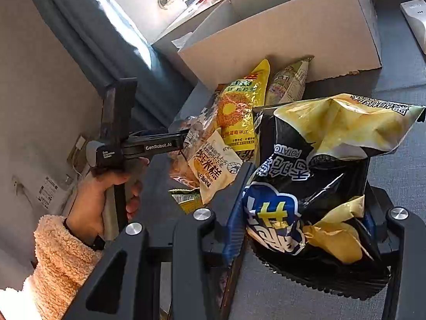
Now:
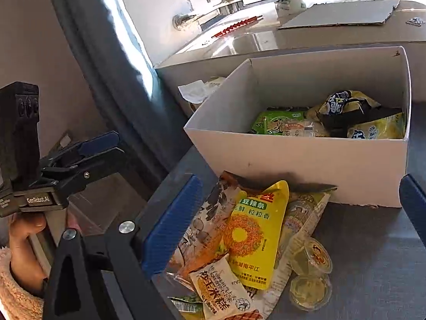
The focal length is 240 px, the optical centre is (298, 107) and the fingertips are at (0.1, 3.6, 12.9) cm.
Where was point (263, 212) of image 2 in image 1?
[249, 87]
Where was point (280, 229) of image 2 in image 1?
[265, 94]
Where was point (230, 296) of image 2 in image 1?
[221, 162]
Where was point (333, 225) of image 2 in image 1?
[320, 96]
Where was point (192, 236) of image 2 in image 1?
[193, 138]
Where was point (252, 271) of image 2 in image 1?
[241, 135]
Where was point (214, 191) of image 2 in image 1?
[211, 99]
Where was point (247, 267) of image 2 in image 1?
[237, 133]
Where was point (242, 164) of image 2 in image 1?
[230, 63]
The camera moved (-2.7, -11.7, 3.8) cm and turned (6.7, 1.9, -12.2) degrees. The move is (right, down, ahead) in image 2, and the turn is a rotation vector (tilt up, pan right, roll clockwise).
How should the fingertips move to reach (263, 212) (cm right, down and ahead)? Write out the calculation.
Same point in image 1: (249, 87)
Lens distortion: too large to triangulate
Estimated depth ≈ 24.0 cm
Right of the camera ≈ -3.8 cm
Down from the camera ≈ 11.4 cm
From the fingertips = (right, down, depth) - fingertips = (-3.8, 11.4, 24.0) - (0.1, 3.6, 12.9) = (-3.9, 7.8, 11.1) cm
If I closed now, would that point be between the fingertips? no
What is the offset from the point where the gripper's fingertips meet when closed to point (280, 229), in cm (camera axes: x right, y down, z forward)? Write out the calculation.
Same point in image 1: (265, 94)
Lens distortion: too large to triangulate
Estimated depth ≈ 22.3 cm
Right of the camera ≈ -1.8 cm
Down from the camera ≈ 12.5 cm
From the fingertips = (right, down, depth) - fingertips = (-1.8, 12.5, 22.3) - (0.1, 3.6, 12.9) = (-1.9, 8.9, 9.4) cm
If I closed now, would that point be between the fingertips? no
